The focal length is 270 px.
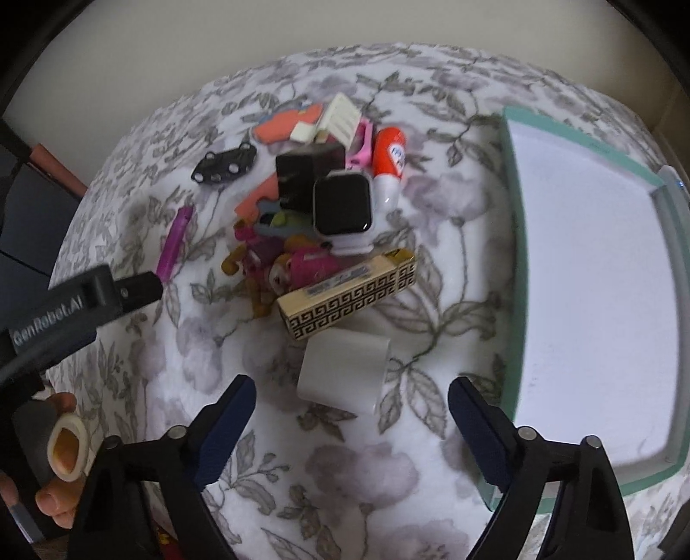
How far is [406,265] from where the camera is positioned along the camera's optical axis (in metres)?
0.143

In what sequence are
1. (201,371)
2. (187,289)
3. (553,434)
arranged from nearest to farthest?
(553,434), (201,371), (187,289)

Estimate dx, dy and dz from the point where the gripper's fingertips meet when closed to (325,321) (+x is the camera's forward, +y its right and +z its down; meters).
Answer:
(0.007, -0.014, -0.027)

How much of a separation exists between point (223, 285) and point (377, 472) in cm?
17.1

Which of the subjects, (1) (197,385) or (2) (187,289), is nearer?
(1) (197,385)

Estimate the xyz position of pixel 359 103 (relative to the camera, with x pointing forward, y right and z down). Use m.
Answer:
(0.221, 0.011, -0.211)

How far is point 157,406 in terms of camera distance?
173 mm

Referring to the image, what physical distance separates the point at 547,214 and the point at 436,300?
11.6 centimetres

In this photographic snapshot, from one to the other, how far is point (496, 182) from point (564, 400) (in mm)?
164

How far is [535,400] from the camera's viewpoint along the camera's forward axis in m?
0.123

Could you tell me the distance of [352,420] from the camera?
14.6cm

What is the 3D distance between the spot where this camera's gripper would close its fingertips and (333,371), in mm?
10

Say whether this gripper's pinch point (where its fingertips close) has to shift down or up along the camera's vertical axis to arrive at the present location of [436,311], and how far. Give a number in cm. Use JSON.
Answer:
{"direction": "up", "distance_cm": 3.2}

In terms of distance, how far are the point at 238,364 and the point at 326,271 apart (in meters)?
0.092

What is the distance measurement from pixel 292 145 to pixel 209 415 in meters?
0.240

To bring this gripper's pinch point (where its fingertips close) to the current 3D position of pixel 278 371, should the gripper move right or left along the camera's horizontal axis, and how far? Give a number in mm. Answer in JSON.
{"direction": "left", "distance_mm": 47}

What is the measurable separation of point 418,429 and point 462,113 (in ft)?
0.901

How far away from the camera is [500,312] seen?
145 mm

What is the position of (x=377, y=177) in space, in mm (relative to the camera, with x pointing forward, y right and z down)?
(168, 19, -87)

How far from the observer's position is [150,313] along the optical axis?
0.201 metres

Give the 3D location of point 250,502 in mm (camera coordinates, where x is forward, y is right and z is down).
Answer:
(139, -70, 141)

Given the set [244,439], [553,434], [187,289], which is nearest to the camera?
[553,434]

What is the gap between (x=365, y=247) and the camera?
0.145m

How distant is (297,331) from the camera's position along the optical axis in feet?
0.425

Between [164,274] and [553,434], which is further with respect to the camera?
[164,274]

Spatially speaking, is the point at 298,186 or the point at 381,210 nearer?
the point at 298,186

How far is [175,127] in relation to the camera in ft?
1.043
